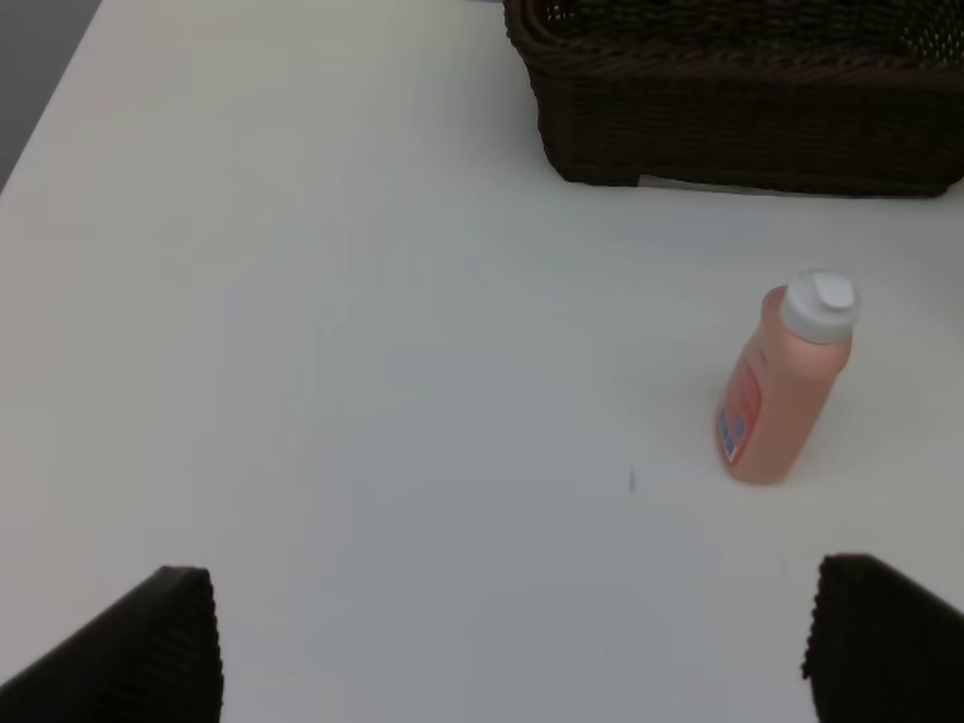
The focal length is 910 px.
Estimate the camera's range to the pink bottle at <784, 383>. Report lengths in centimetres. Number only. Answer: 35
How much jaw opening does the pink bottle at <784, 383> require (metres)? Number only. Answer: 0.04
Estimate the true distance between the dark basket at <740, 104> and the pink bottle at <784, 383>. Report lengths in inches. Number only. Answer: 7
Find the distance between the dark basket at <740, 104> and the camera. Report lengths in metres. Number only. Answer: 0.46
